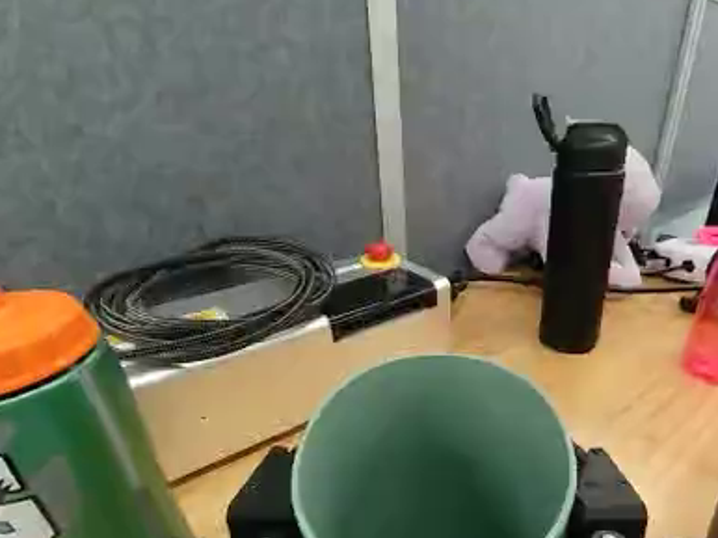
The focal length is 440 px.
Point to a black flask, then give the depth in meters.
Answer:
[581,239], 0.452 meters

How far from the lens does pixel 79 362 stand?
19.5 cm

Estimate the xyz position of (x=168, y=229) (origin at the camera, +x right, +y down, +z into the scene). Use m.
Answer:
(-0.190, -0.035, 0.510)

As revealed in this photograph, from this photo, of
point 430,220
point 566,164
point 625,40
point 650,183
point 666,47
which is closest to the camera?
point 566,164

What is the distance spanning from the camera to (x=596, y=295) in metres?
0.470

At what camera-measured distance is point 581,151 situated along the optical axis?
1.398ft

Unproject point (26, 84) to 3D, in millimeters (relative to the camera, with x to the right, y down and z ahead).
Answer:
(-260, -142, 434)

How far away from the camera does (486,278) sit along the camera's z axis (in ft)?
2.236

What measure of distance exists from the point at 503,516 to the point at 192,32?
494mm

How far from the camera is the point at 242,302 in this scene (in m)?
0.430

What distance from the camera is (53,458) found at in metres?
0.185

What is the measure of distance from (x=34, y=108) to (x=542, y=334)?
1.748ft

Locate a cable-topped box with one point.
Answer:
(276,376)

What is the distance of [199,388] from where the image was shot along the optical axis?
347mm

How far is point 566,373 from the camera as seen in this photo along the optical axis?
45.5 cm

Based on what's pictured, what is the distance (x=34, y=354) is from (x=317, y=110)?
0.434 m

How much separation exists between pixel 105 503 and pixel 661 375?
502 mm

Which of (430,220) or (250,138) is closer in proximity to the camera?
(250,138)

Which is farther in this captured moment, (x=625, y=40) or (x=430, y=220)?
(x=625, y=40)
